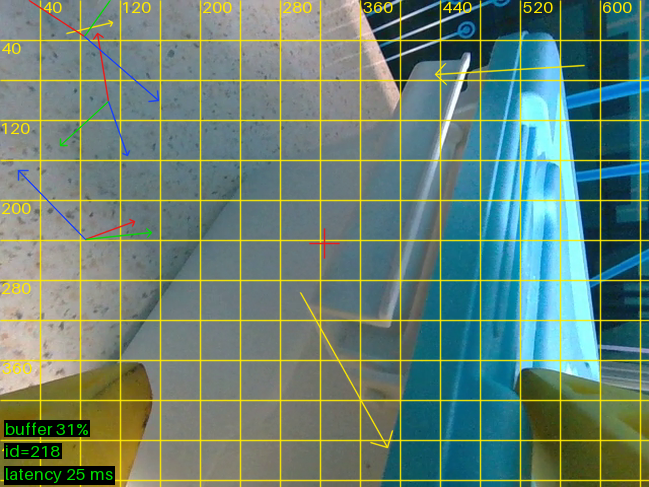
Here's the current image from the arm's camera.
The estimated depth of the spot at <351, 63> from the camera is 38.5 centimeters.
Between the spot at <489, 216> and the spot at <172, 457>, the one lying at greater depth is the spot at <172, 457>.
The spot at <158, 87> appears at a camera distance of 21.7 centimeters.
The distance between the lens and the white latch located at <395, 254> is 10.5 centimeters.
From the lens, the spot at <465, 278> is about 8.4 centimeters away.
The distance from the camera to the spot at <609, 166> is 48.6 centimeters.
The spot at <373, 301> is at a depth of 10.0 centimeters.
